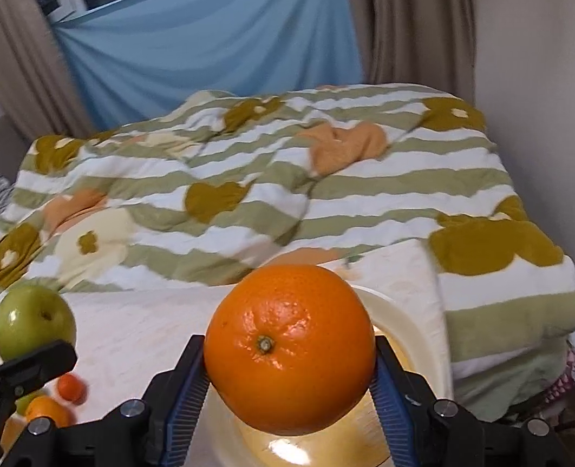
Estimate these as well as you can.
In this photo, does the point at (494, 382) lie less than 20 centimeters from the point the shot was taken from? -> no
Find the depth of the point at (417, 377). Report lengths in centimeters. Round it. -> 9
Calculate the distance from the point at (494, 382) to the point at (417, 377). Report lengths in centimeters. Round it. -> 50
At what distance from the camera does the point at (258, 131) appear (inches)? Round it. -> 39
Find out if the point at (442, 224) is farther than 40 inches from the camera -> no
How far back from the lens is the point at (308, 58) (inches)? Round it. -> 51
